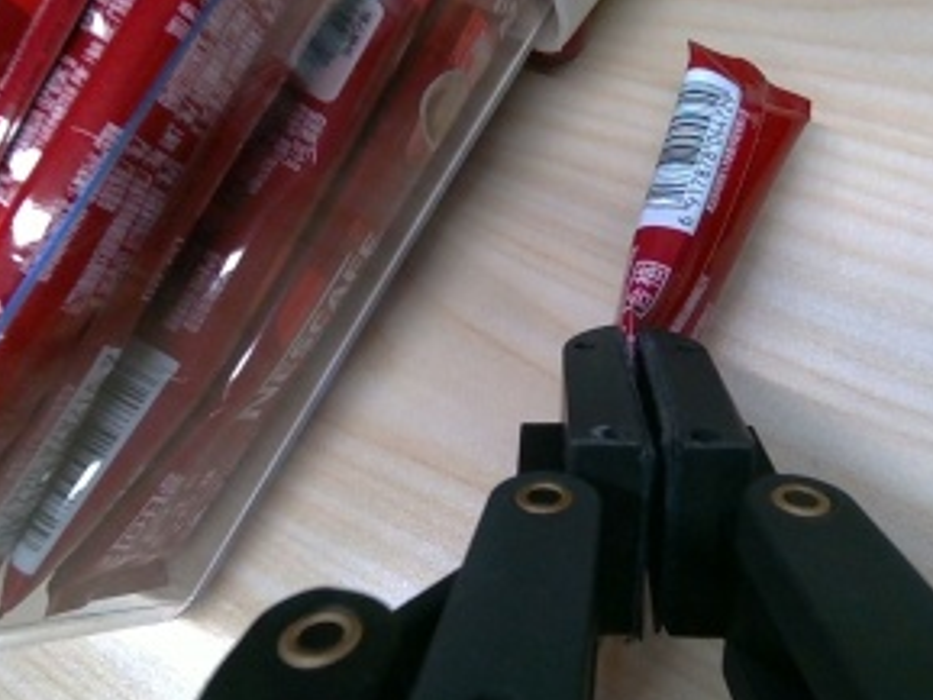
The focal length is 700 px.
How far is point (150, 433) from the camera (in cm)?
10.2
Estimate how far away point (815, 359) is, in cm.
12.5
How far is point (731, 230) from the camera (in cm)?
11.1
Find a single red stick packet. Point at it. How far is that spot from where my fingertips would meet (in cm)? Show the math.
Where the fingertips would meet: at (612, 386), depth ≈ 11.2 cm
Single red stick packet: at (705, 172), depth ≈ 10.7 cm
Forward = object depth - fingertip depth = 10.7 - 11.2 = -0.5 cm
Right of the fingertips ≈ 1.4 cm
Down from the fingertips ≈ -3.3 cm
Straight-line distance = sqrt(forward^2 + right^2 + down^2) = sqrt((-0.5)^2 + 1.4^2 + (-3.3)^2) = 3.6 cm
